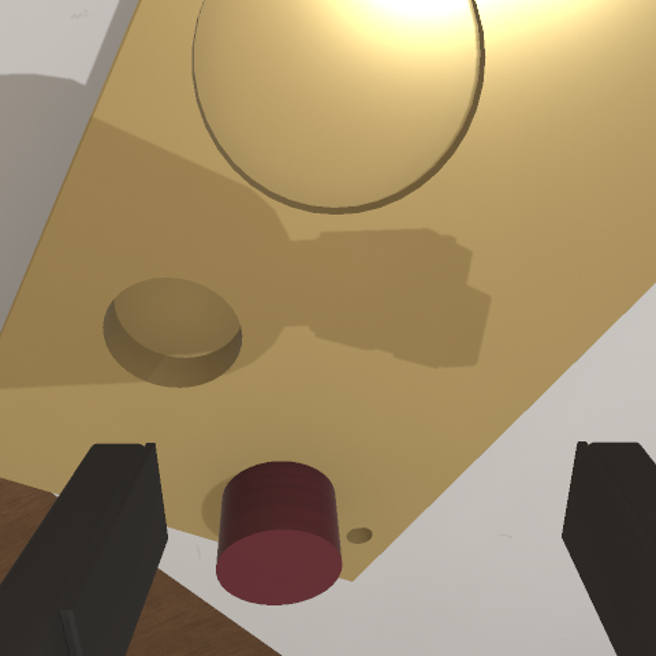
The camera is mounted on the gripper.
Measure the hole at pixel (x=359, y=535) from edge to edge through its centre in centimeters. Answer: 0.8
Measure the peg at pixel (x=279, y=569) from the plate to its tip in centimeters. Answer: 2.3
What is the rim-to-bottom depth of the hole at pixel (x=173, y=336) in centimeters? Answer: 1.2
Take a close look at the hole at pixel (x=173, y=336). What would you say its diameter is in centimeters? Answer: 3.2
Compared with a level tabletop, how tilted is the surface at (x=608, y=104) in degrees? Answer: 0
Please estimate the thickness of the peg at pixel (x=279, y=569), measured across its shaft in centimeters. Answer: 3.3
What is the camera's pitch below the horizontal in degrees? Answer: 55
